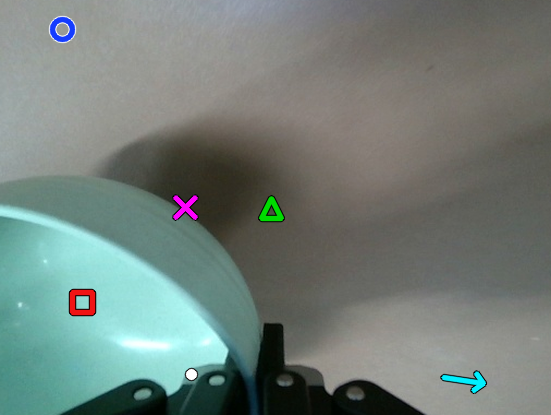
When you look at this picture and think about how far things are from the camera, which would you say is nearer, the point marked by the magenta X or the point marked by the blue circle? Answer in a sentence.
The point marked by the blue circle sits closer.
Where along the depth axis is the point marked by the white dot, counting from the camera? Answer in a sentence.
That's 12.9 centimeters.
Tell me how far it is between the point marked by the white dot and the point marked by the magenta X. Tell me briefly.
About 8.0 centimeters.
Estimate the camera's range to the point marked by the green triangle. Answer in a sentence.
It's 17.8 centimeters away.
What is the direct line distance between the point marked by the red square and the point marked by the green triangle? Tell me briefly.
9.1 centimeters
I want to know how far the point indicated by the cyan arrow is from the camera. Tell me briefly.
Maybe 19.9 centimeters.
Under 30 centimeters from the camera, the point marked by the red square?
yes
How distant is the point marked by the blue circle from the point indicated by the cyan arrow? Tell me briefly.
Looks like 23.9 centimeters.
